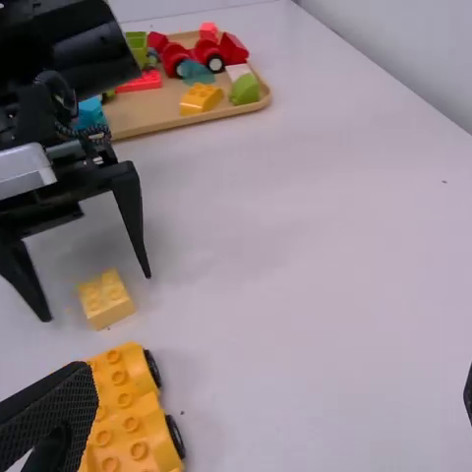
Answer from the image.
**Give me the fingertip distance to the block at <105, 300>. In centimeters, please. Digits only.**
23.0

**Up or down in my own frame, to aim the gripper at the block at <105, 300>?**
down

